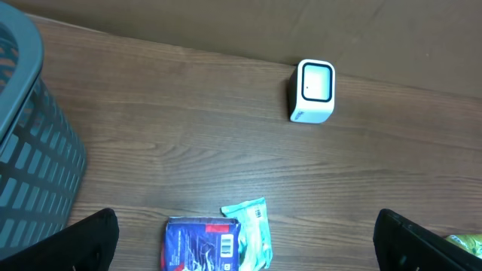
The approach-axis offset between the TCP and the grey basket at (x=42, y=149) is 17.7 centimetres.
To be in line with the grey basket, the fingertips should slide 23.5 centimetres to the left.
